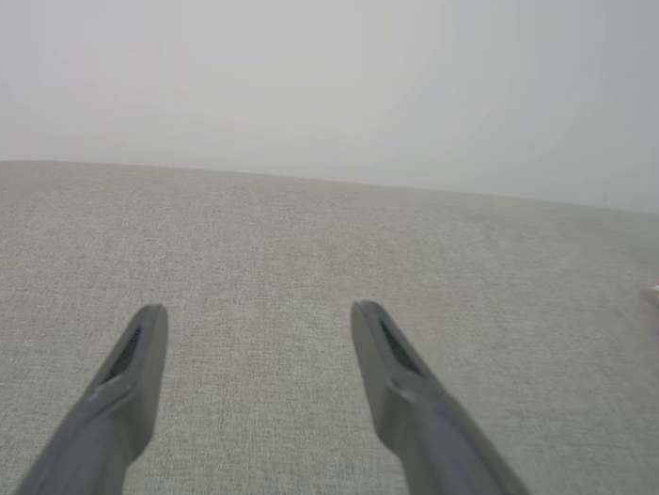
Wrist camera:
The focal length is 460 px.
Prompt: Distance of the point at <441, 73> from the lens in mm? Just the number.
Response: 662

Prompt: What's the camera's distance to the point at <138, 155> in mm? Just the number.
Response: 648

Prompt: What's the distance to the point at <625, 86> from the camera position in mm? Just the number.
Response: 716

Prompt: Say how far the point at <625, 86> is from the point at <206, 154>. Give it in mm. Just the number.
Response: 609

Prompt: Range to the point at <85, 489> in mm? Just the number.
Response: 58

